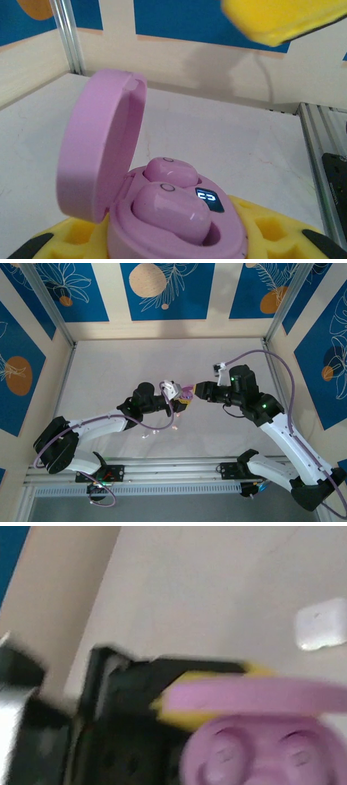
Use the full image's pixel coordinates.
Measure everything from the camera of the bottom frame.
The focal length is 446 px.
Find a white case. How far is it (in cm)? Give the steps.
Location: (323, 624)
Edge pixels: (319, 603), (330, 646)
Span in pixels = √((330 - 319)² + (646 - 603)²) = 44 px
True span ≈ 4.4 cm
Distance = focal length · true span / span in pixels = 446 · 4.4 / 44 = 44.6 cm
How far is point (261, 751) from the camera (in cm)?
15.2
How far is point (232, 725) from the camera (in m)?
0.157
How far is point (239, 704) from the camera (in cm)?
12.0
